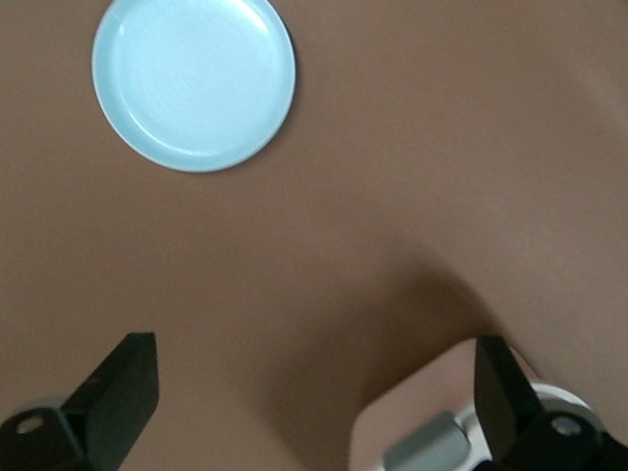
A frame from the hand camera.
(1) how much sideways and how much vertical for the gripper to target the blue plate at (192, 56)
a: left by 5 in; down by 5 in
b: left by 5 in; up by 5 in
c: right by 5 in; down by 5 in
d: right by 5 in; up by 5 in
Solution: b: left by 5 in; up by 5 in
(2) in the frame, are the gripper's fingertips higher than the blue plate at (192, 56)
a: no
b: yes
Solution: a: no
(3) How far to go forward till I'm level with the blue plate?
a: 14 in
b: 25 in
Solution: a: 14 in
